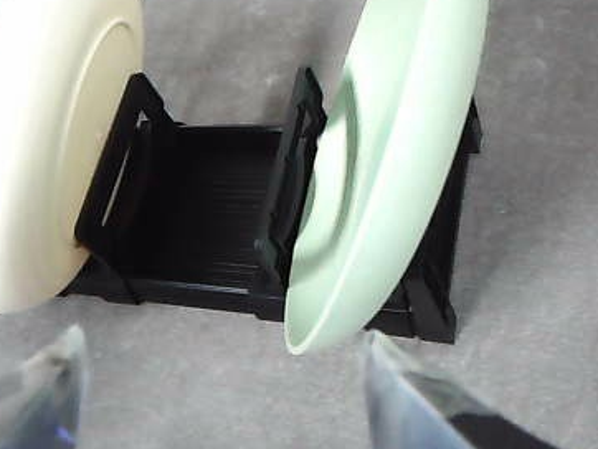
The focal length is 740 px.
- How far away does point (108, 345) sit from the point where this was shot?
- The depth is 42.0 centimeters.
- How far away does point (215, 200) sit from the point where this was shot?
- The depth is 44.0 centimeters.
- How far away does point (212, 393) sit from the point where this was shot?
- The depth is 38.7 centimeters.
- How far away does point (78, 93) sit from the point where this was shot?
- The depth is 31.5 centimeters.
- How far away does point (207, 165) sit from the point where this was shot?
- The depth is 45.3 centimeters.
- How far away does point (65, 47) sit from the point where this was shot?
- The depth is 30.0 centimeters.
